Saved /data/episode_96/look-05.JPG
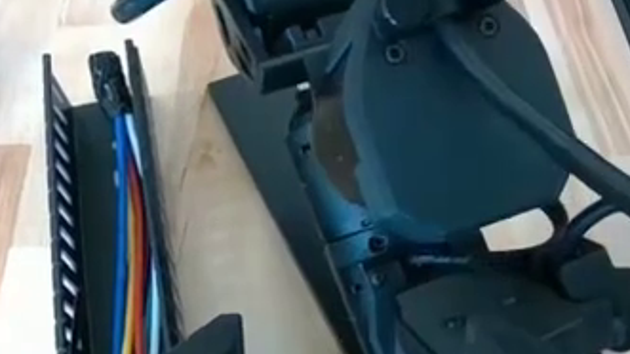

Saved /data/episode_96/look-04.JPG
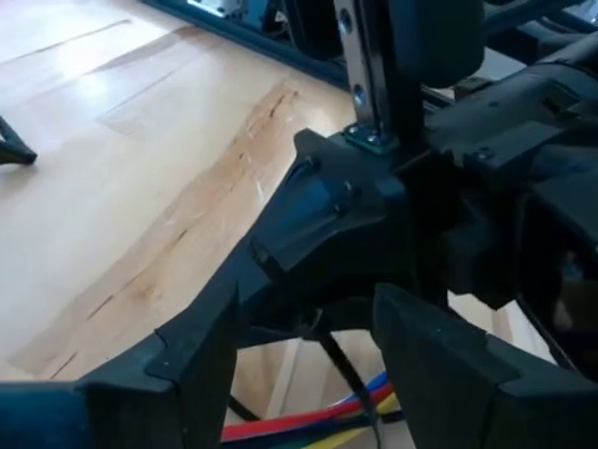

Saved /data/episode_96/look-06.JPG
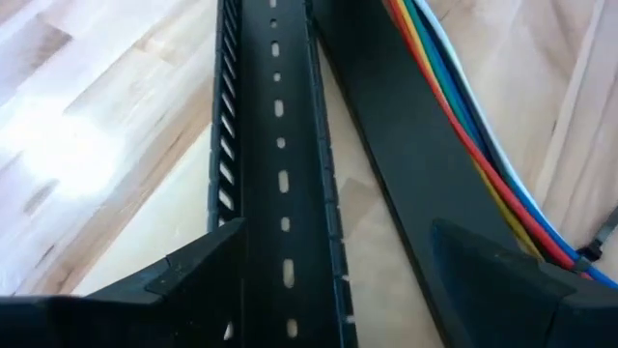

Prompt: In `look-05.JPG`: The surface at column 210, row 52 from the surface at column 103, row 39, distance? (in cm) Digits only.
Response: 7.4

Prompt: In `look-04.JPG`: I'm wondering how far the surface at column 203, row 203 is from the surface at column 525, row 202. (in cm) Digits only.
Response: 19.3

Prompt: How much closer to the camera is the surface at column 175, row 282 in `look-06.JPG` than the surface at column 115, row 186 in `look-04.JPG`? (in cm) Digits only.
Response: 18.4

